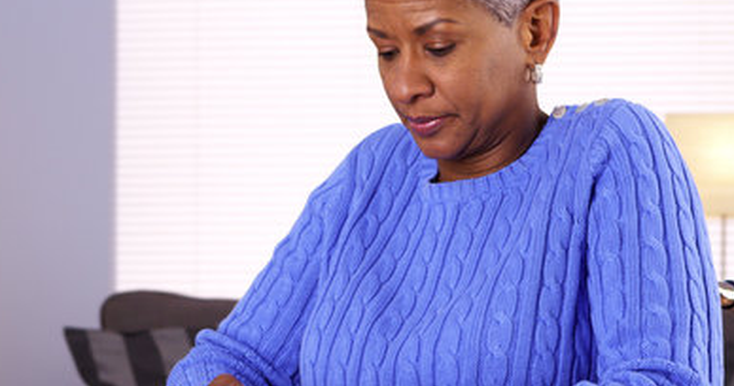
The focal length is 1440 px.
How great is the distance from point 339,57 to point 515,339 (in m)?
3.31

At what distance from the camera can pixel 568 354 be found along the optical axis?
135cm

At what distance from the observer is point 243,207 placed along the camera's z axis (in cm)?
459

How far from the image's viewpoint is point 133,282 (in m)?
4.62

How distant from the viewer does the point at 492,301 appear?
1357mm

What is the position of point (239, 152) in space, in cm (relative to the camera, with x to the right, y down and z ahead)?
(-41, -13, 460)

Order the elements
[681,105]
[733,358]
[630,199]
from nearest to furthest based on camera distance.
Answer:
1. [630,199]
2. [733,358]
3. [681,105]

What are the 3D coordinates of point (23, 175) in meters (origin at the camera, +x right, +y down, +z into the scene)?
(-1.12, -0.06, 4.64)

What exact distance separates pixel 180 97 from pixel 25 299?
2.72ft

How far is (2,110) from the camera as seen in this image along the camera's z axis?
4639mm

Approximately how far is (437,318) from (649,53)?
3.26 meters

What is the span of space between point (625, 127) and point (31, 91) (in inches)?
140

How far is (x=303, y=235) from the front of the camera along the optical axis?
1.58m

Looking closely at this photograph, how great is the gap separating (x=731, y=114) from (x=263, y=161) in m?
1.46

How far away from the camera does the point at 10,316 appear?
463 cm

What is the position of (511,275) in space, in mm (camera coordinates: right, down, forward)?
(135, 77, 1359)

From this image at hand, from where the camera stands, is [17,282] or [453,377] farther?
[17,282]

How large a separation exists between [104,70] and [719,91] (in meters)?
1.93

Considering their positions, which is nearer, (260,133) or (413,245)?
(413,245)

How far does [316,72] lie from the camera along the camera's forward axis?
15.0ft

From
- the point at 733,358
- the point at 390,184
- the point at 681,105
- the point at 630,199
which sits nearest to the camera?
the point at 630,199

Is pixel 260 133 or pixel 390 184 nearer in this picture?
pixel 390 184

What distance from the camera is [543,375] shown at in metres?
1.34
